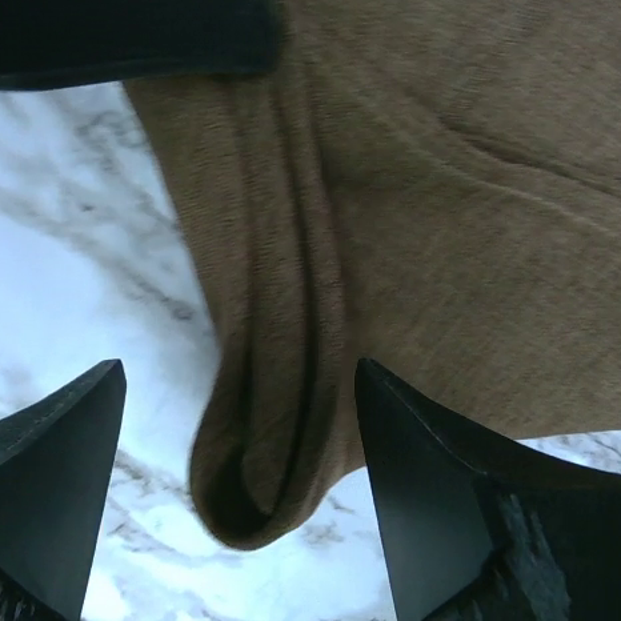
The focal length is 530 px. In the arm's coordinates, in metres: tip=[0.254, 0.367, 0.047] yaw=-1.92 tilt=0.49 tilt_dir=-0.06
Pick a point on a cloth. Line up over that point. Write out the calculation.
Cloth: pixel (440, 200)
Where the gripper would land: (238, 372)
Offset right in the image ≈ 0.054 m
Offset up in the image ≈ 0.045 m
Image right, in the arm's axes = (cos(yaw), sin(yaw)) = (cos(-1.92), sin(-1.92)) = (-0.342, -0.940)
Image up, in the arm's axes = (-sin(yaw), cos(yaw)) = (0.940, -0.342)
Move = offset right * image right + offset up * image up = 0.054 * (-0.342, -0.940) + 0.045 * (0.940, -0.342) = (0.024, -0.066) m
Target = tip + move = (0.254, 0.367) + (0.024, -0.066) = (0.278, 0.301) m
Length of the move = sqrt(0.024^2 + (-0.066)^2) = 0.070 m
Lined up before the move (within 0.02 m)? 0.070 >= 0.02, so no
